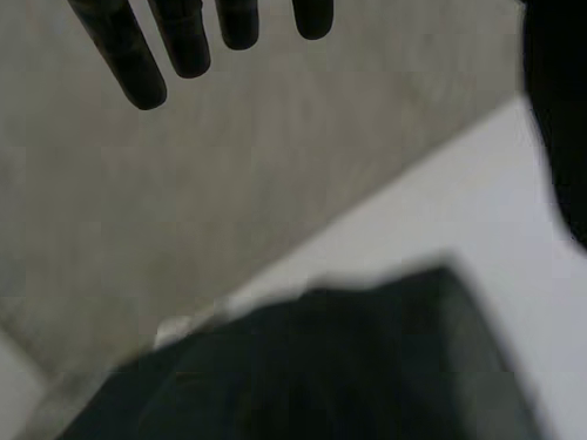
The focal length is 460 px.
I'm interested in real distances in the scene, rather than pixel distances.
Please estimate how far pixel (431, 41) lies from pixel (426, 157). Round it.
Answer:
0.17 m
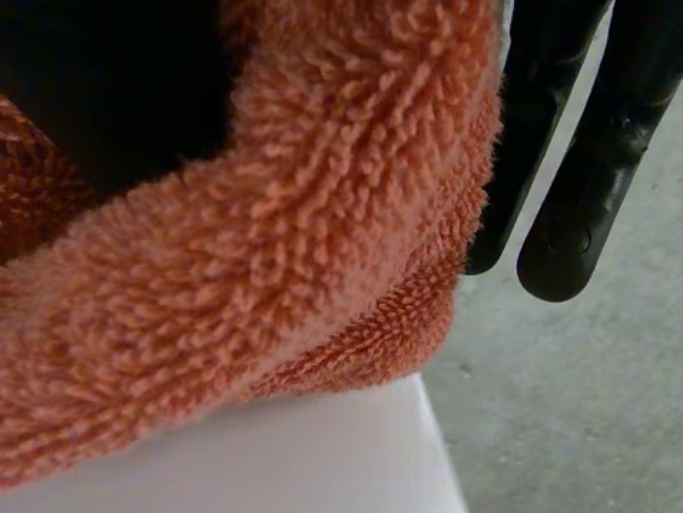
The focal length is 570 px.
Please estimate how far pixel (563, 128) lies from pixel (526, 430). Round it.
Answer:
0.31 m
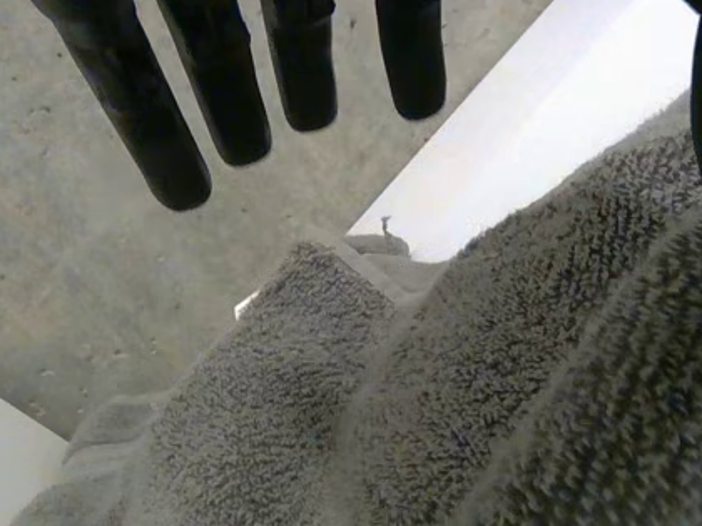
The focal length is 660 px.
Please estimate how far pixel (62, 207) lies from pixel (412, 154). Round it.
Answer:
0.25 m
